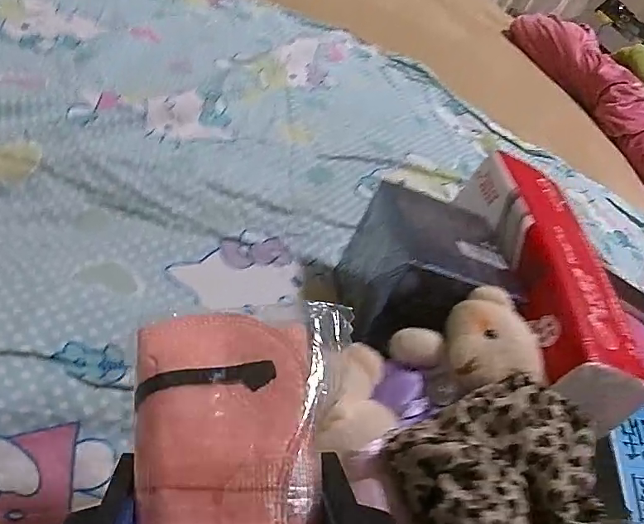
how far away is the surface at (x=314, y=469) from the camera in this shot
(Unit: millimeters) 99 millimeters or so.
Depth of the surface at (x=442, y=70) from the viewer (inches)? Around 25.8 inches.
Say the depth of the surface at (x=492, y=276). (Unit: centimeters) 24.9 centimeters from the camera.
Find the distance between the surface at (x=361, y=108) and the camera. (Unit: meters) Depth: 0.464 meters.
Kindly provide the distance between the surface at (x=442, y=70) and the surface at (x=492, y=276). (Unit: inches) Roughly 19.5 inches.
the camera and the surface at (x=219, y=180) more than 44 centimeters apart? No.
